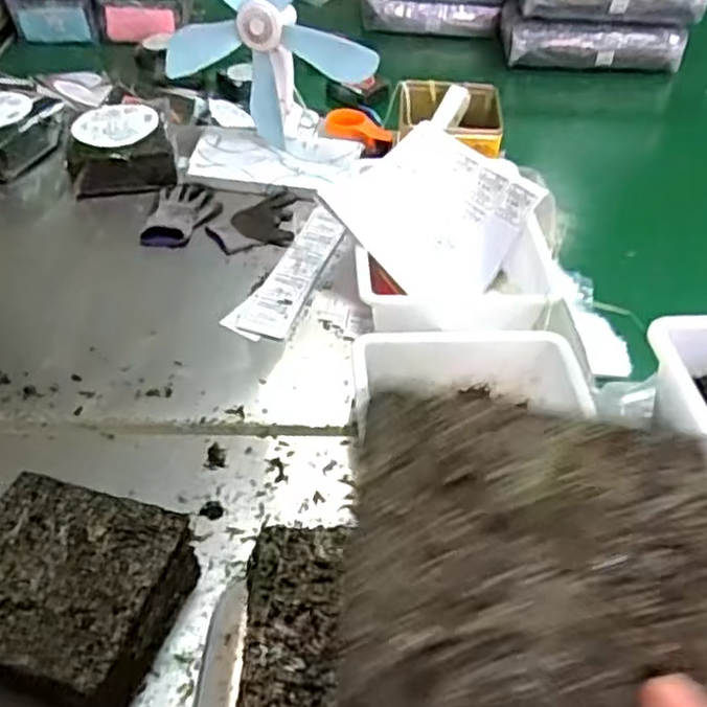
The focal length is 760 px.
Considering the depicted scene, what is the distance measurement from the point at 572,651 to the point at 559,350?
644 mm

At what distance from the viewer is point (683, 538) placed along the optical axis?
36.4cm

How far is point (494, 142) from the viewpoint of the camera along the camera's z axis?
52.09 inches

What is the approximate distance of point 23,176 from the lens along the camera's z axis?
1414 millimetres

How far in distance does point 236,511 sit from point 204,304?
378 millimetres

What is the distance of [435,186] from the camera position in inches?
47.87

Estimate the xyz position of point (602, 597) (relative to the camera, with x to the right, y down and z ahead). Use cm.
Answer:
(11.6, 11.3, 35.0)

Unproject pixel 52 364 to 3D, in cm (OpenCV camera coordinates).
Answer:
(-41.6, 1.5, 104.7)

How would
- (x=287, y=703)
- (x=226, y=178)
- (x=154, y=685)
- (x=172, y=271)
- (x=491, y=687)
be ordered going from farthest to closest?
(x=226, y=178)
(x=172, y=271)
(x=154, y=685)
(x=287, y=703)
(x=491, y=687)

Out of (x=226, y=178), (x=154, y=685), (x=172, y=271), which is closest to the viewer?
(x=154, y=685)

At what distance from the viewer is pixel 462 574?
344 mm

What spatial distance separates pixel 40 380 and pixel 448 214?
25.74 inches

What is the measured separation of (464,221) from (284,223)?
0.315 m

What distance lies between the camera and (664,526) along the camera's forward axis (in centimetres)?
36.6

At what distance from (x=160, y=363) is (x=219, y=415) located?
13.0 cm

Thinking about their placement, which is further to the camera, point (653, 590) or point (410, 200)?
point (410, 200)

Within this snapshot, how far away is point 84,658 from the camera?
67.0 centimetres

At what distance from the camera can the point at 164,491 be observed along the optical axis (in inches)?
35.33

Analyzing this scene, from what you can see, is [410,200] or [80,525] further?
[410,200]

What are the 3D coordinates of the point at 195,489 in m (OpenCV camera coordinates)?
(-0.189, 0.162, 0.900)

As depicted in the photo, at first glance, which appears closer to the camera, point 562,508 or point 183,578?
point 562,508

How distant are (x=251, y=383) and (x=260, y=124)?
559 mm

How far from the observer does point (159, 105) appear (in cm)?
147.6
